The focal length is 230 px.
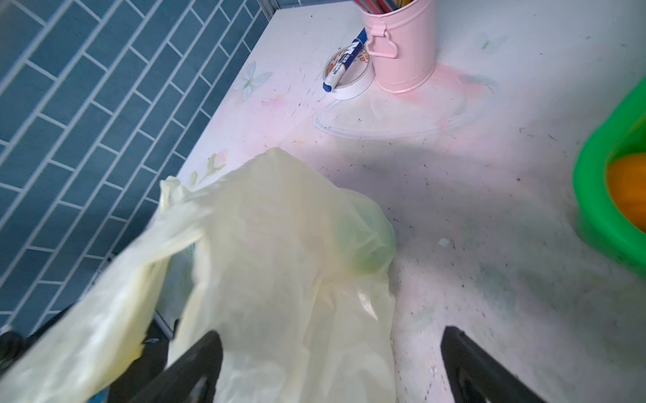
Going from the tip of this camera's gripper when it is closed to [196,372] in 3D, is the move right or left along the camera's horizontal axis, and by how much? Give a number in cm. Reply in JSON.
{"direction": "left", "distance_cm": 4.4}

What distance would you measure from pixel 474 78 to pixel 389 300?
31.2 centimetres

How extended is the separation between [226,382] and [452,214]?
272 millimetres

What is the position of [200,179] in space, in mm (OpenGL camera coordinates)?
(-282, 64, -500)

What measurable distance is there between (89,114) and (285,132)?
38.0 cm

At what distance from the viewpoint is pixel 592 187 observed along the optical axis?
15.9 cm

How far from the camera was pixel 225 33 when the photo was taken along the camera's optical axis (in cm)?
58.9

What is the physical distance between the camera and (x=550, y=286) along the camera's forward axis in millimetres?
222

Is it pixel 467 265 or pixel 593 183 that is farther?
pixel 467 265

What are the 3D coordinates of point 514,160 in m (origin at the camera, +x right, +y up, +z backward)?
(0.222, 0.057, -0.270)

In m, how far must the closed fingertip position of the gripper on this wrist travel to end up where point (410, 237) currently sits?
0.221

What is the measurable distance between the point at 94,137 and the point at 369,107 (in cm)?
54.3

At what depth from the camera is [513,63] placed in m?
0.309

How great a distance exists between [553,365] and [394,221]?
0.192m

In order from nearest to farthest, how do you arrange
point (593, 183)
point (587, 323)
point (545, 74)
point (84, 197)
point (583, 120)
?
point (593, 183), point (587, 323), point (583, 120), point (545, 74), point (84, 197)

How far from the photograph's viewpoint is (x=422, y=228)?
28.6 centimetres

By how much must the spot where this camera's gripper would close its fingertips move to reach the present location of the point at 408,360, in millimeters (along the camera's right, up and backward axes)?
(87, -102, -152)

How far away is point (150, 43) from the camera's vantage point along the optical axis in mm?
478

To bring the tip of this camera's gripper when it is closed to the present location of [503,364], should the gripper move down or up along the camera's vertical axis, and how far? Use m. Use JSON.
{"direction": "down", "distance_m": 0.087}

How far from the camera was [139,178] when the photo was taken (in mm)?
537

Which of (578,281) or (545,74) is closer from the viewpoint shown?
(578,281)

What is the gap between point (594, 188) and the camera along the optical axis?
15.9 cm

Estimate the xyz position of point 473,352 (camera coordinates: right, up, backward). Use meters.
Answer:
(0.047, -0.043, -0.074)

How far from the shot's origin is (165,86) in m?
0.520

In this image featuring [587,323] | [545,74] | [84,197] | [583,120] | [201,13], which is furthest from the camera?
[201,13]

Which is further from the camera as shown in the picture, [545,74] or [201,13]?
[201,13]

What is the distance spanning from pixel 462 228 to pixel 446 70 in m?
0.234
